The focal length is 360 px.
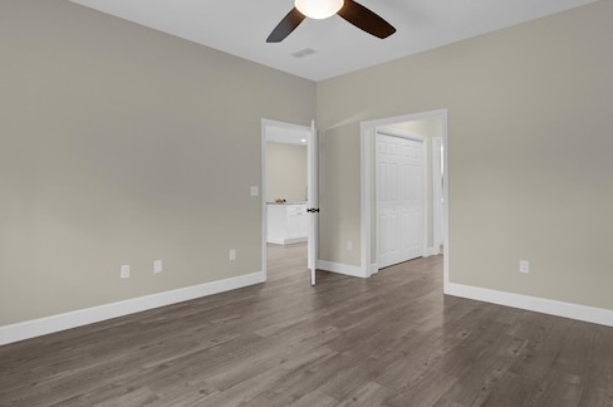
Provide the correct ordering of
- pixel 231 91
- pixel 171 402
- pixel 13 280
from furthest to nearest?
pixel 231 91, pixel 13 280, pixel 171 402

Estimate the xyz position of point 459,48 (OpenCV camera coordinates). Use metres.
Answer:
(1.79, -1.82, 4.18)

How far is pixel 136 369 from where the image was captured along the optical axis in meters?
2.62

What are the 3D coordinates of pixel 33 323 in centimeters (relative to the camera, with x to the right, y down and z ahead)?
(-234, 102, 317)

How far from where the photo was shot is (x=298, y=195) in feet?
34.7

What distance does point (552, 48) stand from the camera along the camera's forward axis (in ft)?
11.6

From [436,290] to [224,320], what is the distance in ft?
8.44

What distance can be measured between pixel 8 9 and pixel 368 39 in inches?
133

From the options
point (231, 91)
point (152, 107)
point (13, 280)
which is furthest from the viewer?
point (231, 91)

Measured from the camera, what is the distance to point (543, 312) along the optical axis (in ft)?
12.0

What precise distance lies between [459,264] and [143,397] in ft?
11.3

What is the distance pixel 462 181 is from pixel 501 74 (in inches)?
48.3

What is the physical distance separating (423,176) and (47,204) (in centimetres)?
561

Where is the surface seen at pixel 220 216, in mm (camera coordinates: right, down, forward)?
(-1066, 158, 4519)

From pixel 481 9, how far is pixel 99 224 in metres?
4.21

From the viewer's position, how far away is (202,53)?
4305 mm

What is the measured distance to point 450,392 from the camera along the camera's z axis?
2276 mm

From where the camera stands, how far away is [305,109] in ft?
18.3

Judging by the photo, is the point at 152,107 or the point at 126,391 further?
the point at 152,107

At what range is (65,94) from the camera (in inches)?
130

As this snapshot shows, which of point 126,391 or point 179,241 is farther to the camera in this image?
point 179,241

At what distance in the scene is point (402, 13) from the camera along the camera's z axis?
3.47 m

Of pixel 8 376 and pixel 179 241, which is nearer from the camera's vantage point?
pixel 8 376
